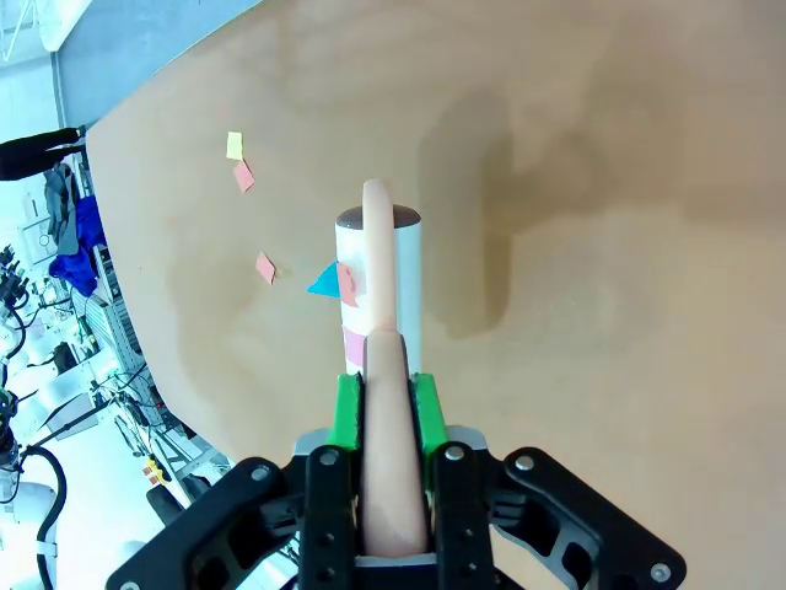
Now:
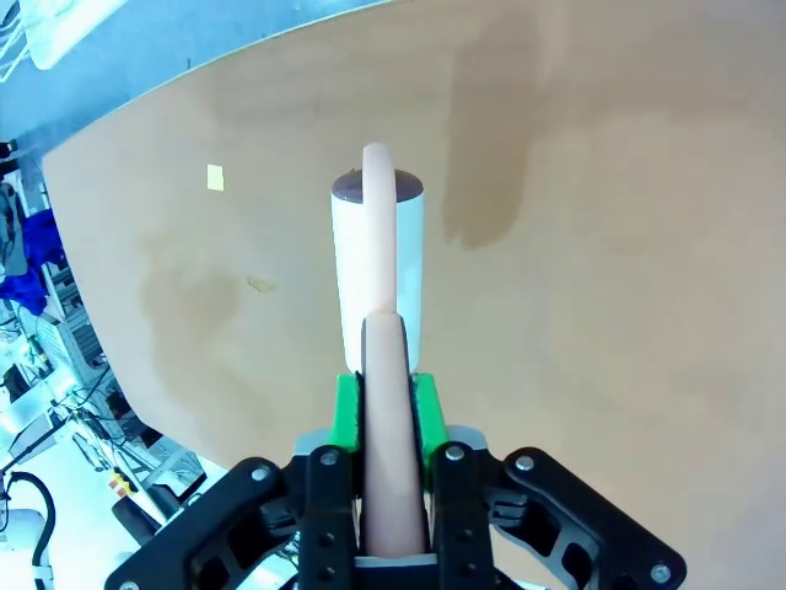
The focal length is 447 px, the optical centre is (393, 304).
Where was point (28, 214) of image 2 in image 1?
[83, 195]
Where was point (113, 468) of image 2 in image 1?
[149, 455]
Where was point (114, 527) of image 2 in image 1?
[146, 514]
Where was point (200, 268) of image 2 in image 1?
[220, 250]
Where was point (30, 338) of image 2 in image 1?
[80, 318]
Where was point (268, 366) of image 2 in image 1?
[283, 363]
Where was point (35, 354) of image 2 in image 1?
[83, 334]
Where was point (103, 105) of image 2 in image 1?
hidden
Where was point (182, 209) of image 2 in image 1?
[204, 185]
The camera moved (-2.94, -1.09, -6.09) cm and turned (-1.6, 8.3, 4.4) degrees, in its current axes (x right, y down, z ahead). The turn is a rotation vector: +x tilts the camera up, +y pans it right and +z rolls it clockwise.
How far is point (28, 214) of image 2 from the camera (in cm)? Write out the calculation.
In image 1: (83, 195)
Lens distortion: too large to triangulate
Depth ≈ 117.2 cm
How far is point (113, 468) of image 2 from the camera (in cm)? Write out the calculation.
In image 1: (149, 455)
Lens distortion: too large to triangulate
Depth ≈ 173.3 cm
